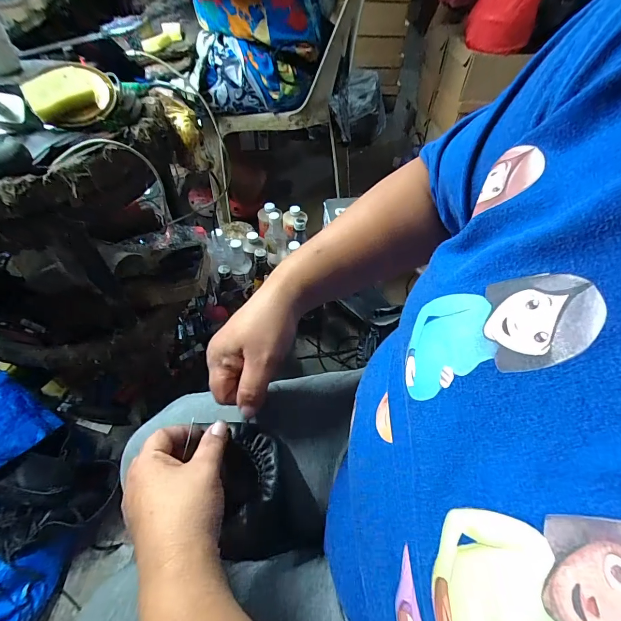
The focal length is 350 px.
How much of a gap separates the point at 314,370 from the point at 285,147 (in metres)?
1.005

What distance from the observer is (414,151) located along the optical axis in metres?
0.991

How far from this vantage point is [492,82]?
0.887 m

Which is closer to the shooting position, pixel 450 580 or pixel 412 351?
pixel 450 580

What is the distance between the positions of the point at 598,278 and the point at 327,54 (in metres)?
0.803

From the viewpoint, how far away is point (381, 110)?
1483 mm

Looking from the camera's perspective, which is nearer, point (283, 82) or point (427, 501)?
point (427, 501)

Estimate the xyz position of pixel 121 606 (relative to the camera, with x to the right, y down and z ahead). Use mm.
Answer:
(-145, 226, 265)

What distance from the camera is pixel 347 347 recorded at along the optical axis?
0.906m

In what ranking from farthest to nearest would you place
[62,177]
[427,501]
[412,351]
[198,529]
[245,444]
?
[62,177]
[245,444]
[198,529]
[412,351]
[427,501]

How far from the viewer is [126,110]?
45.0cm

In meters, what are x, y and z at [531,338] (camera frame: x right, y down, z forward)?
(0.093, 0.012, 0.145)

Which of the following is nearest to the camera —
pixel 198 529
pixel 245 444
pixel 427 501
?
pixel 427 501

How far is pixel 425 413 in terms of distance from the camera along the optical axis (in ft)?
0.541

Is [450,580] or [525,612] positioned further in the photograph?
[450,580]

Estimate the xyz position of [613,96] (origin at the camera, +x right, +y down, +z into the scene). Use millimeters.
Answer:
(128, -90, 146)

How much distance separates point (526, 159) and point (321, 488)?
293mm

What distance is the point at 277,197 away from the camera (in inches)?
50.16

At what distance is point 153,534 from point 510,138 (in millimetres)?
323

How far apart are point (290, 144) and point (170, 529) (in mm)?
1465

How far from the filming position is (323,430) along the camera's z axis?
1.072ft

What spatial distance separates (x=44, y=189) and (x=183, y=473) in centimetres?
33.2

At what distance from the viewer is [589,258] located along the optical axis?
140 mm
